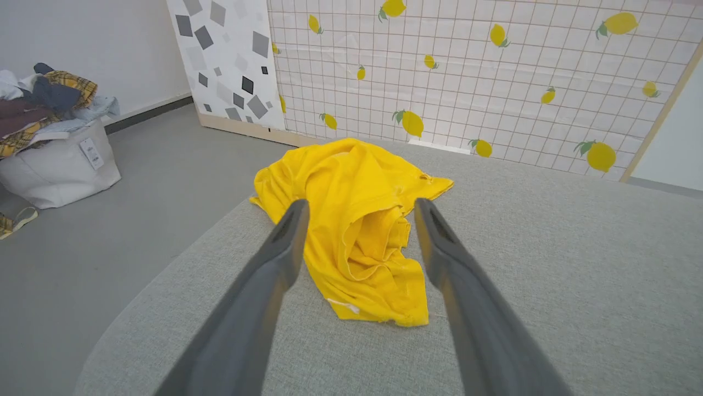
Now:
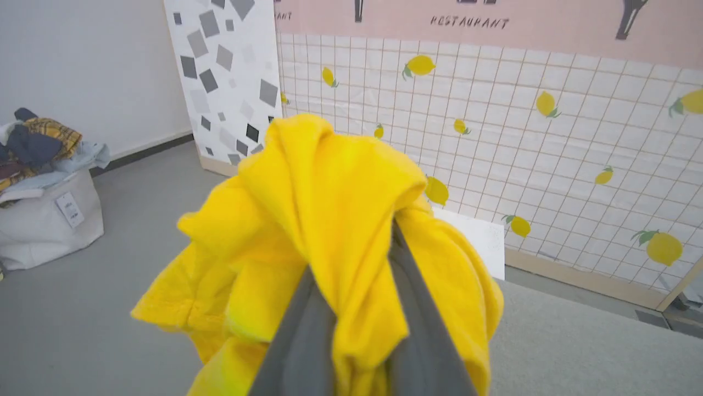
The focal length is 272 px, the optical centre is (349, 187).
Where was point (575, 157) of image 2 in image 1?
[524, 81]
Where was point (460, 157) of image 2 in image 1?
[431, 90]
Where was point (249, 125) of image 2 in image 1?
[244, 77]
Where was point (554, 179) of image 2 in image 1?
[508, 103]
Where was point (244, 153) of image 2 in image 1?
[240, 105]
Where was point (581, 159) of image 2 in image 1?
[529, 82]
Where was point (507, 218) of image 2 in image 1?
[472, 142]
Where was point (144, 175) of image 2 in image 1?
[148, 134]
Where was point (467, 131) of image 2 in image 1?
[435, 65]
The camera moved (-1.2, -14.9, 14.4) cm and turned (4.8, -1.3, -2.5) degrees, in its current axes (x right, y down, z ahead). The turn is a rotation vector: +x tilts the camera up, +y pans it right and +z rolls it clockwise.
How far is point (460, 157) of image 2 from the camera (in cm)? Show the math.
Match in image 1: (431, 90)
Lens distortion: small
Without the rotation = (431, 90) rotated by (-4.8, 1.3, 2.5) degrees = (439, 118)
Shift in y = 118 - 157 = -39 px
Pixels from centre = 118 - 187 = -69 px
Depth = (focal length * move down - pixels from centre * move ahead) / shift = (272 * (-14.9) - (-69) * 14.4) / (-39) = (-4052.8 - (-993.6)) / (-39) = -3059.2 / (-39) = 78.4 cm
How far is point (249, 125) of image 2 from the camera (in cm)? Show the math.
Match in image 1: (244, 77)
Lens distortion: small
Without the rotation = (244, 77) rotated by (-4.8, 1.3, 2.5) degrees = (258, 99)
Shift in y = 99 - 125 = -26 px
Pixels from centre = 99 - 187 = -88 px
Depth = (focal length * move down - pixels from centre * move ahead) / shift = (272 * (-14.9) - (-88) * 14.4) / (-26) = (-4052.8 - (-1267.2)) / (-26) = -2785.6 / (-26) = 107.1 cm
